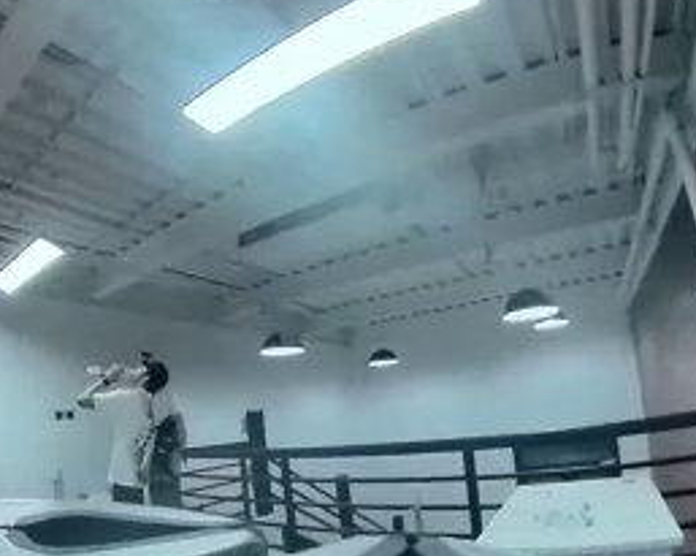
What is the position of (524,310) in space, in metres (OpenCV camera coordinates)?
(1.536, 0.265, 3.359)

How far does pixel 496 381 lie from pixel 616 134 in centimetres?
496.0

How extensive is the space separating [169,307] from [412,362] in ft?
13.600

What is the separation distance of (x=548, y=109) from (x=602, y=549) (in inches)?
84.43

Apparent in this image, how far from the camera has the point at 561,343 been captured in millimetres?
6202

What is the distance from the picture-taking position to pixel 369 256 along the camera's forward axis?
4.788m

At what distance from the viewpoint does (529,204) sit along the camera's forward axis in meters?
3.853

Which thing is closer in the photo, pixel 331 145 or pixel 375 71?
pixel 375 71

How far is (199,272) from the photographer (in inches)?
201.12

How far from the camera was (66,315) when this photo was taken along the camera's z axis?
14.585 feet

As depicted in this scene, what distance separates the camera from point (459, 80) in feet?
7.613

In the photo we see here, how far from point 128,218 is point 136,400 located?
1.765 metres

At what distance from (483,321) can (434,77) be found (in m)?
5.193

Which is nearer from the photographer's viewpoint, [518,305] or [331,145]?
[331,145]

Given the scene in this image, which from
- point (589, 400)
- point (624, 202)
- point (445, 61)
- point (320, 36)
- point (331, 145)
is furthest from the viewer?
point (589, 400)

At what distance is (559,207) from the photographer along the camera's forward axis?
12.200 ft

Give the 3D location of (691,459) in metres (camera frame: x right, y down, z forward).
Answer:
(1.728, 0.886, 1.497)

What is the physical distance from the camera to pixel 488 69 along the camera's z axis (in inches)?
87.82

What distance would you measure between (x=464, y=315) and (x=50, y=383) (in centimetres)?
608.8

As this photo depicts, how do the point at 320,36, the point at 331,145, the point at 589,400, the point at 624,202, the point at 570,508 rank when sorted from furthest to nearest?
the point at 589,400, the point at 624,202, the point at 331,145, the point at 320,36, the point at 570,508

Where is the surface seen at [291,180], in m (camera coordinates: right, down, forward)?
(-0.417, -0.707, 2.994)

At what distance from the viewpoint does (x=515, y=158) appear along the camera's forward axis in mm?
2902

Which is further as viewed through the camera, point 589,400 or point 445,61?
point 589,400
